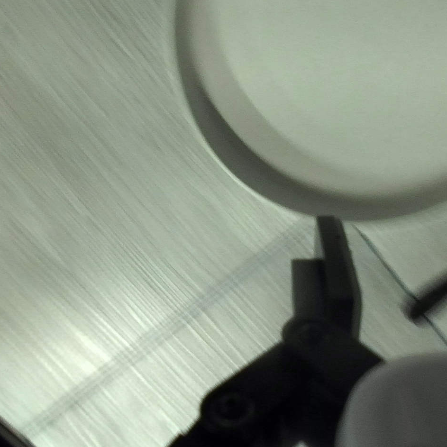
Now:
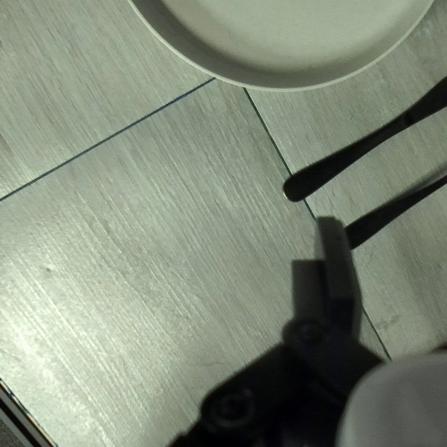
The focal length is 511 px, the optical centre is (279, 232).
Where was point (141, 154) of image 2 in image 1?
[248, 304]
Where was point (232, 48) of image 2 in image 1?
[332, 182]
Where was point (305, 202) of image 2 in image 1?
[430, 322]
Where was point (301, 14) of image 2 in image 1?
[404, 132]
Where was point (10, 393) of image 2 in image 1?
out of view
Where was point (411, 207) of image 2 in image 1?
out of view
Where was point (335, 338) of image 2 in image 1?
on the gripper
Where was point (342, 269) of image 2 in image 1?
on the gripper
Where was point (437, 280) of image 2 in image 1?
out of view
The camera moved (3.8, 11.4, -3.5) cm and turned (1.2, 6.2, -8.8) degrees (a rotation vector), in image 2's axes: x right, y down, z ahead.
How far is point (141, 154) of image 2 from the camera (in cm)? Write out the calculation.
Match in image 1: (248, 304)
Lens distortion: small
With the camera's turn undone = (248, 304) rotated by (-1.2, -6.2, 8.8) degrees = (180, 306)
Shift in y = 306 − 154 = 152 px
Pixels from centre = 306 − 232 = 74 px
Depth = (focal length × move down − pixels from centre × move ahead) ÷ shift = (511 × 11.4 − 74 × (-3.5)) ÷ 152 = (5825.4 − (-259)) ÷ 152 = 6084.4 ÷ 152 = 40.0 cm
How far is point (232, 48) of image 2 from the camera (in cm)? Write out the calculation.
Match in image 1: (332, 182)
Lens distortion: small
With the camera's turn undone = (332, 182) rotated by (-1.2, -6.2, 8.8) degrees = (283, 197)
Shift in y = 197 − 48 = 149 px
Pixels from centre = 197 − 232 = -35 px
Depth = (focal length × move down − pixels from centre × move ahead) ÷ shift = (511 × 11.4 − (-35) × (-3.5)) ÷ 149 = (5825.4 − 122.5) ÷ 149 = 5702.9 ÷ 149 = 38.3 cm
